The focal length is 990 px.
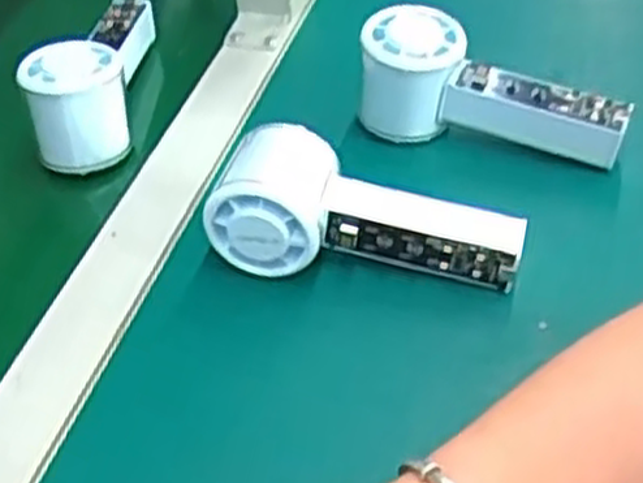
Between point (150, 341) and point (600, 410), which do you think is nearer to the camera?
point (600, 410)

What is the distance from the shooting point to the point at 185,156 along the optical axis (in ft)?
1.872

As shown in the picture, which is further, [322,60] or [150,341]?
[322,60]

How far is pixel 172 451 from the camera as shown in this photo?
43.5 cm

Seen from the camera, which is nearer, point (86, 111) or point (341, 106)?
point (86, 111)

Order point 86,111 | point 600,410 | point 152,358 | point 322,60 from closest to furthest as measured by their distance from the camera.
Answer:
point 600,410, point 152,358, point 86,111, point 322,60

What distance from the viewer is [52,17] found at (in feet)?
4.987

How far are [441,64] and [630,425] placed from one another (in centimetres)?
25.0

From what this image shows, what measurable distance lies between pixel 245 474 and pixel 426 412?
0.277 ft

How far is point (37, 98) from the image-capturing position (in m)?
0.530

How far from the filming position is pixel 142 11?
63.0 cm

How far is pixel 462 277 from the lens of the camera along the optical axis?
0.485 meters

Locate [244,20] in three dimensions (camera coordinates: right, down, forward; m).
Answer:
(-0.052, -0.149, 0.661)

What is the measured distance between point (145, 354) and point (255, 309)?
0.058 m

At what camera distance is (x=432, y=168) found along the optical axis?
57.9 cm

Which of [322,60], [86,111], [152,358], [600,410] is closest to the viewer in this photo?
[600,410]

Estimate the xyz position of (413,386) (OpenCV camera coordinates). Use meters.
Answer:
(0.042, 0.066, 0.451)

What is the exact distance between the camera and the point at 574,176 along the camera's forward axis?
555 mm

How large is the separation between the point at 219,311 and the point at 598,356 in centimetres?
18.5

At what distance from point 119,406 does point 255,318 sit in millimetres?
78

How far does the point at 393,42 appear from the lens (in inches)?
20.91

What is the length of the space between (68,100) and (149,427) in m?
0.192

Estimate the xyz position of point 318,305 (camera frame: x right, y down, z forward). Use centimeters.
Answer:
(-0.2, 3.1, 48.2)
